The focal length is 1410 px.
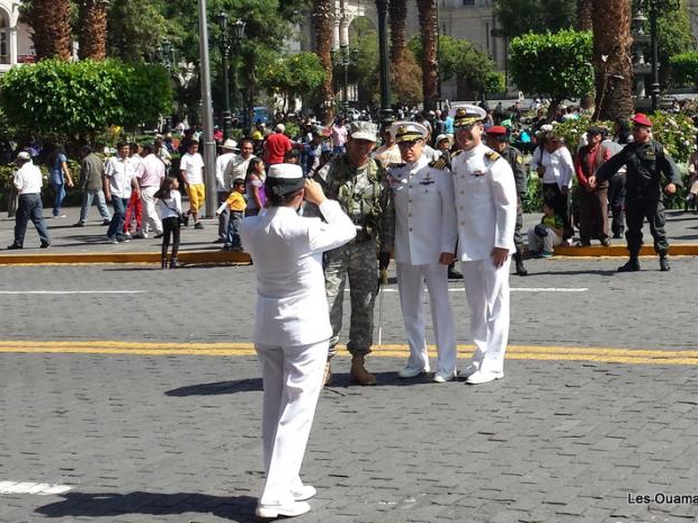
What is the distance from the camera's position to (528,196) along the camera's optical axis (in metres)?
23.8

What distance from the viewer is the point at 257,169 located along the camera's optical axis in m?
18.7

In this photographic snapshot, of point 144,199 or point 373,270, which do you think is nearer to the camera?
point 373,270

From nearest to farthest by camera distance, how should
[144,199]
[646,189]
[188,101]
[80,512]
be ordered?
1. [80,512]
2. [646,189]
3. [144,199]
4. [188,101]

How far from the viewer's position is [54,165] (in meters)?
31.1

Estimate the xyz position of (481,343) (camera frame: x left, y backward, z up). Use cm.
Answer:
(-94, -1003, -59)

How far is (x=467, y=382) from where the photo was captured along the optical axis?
32.9 ft

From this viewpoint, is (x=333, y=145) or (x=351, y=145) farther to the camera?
(x=333, y=145)

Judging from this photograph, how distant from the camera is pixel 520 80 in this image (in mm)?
45380

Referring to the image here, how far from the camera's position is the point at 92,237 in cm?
2507

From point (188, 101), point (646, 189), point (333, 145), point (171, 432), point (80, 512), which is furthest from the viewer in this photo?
point (188, 101)

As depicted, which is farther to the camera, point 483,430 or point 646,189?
point 646,189

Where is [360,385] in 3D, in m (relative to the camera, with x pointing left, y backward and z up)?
(-0.09, -10.26, -0.90)

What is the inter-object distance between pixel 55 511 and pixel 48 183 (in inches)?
1083

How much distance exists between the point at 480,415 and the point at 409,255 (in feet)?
4.94

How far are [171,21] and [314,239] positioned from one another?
54.3 m

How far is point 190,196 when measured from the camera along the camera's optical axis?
81.7 feet

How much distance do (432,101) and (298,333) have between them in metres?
55.0

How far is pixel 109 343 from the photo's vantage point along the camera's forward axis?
1284cm

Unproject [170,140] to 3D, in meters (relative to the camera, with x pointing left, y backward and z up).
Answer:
(5.77, -45.56, 3.93)

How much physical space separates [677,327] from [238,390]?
3965 mm

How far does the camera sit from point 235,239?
20.3 metres

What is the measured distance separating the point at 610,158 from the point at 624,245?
194cm
